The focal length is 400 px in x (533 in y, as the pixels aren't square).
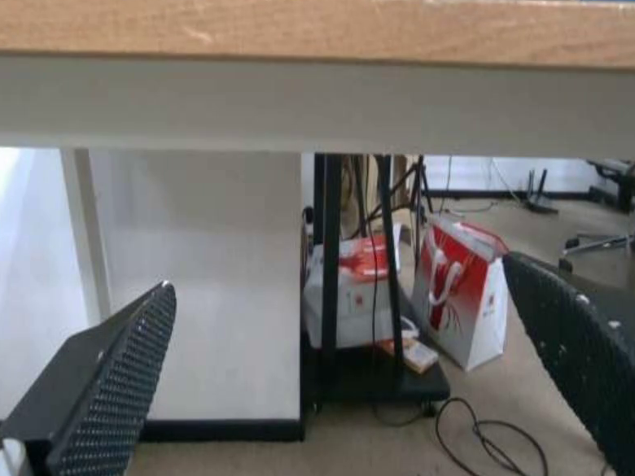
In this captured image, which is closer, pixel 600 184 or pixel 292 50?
pixel 292 50

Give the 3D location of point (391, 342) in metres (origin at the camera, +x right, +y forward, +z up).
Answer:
(0.228, 1.217, -0.242)

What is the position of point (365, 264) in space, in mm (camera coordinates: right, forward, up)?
(147, 1207, -62)

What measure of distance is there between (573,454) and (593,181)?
8.999ft

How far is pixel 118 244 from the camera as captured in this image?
2.874ft

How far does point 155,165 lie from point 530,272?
2.770ft

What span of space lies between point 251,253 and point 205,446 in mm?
412

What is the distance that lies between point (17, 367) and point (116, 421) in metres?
1.11

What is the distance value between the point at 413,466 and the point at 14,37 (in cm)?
102.7

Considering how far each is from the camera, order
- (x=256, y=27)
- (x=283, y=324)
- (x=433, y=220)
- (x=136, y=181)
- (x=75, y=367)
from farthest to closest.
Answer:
(x=433, y=220) > (x=283, y=324) > (x=136, y=181) > (x=256, y=27) > (x=75, y=367)

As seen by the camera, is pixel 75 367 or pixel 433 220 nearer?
pixel 75 367

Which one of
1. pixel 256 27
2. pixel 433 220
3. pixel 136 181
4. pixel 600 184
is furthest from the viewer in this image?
pixel 600 184

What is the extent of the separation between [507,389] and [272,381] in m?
0.76

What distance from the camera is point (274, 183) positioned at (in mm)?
870

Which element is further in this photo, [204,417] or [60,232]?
[204,417]

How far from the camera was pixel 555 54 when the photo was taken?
0.600 feet

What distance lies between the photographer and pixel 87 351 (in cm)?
8.3

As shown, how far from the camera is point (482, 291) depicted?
124.1 cm

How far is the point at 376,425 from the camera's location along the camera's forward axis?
109.4 centimetres

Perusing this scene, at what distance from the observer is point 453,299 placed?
4.365ft

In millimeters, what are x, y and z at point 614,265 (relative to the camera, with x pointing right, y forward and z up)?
(1532, 2081, -108)

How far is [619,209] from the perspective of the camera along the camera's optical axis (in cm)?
302.9

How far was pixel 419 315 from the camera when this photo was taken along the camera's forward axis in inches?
58.32
